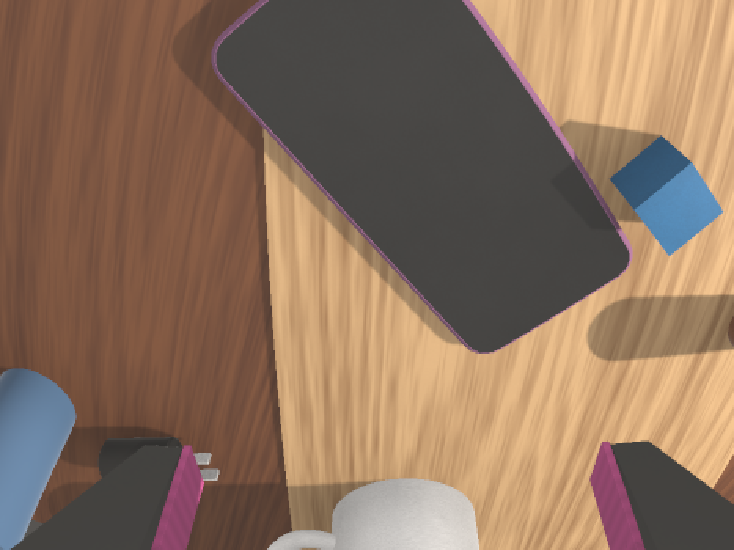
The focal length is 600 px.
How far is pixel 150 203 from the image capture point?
0.709ft

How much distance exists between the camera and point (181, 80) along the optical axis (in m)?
0.191

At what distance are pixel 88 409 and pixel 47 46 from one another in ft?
0.584

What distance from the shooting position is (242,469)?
0.298 meters

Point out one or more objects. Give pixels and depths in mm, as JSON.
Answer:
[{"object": "phone", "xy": [423, 134], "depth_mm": 190}, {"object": "block", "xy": [667, 194], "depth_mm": 180}]

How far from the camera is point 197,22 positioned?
180mm

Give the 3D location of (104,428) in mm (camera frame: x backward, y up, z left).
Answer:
(-285, -80, 136)

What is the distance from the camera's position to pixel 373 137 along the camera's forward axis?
0.190m

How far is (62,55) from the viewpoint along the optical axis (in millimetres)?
185

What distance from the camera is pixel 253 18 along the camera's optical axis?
17.0 centimetres

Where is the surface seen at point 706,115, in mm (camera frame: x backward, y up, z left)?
(-190, 57, -123)

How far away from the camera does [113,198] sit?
215mm
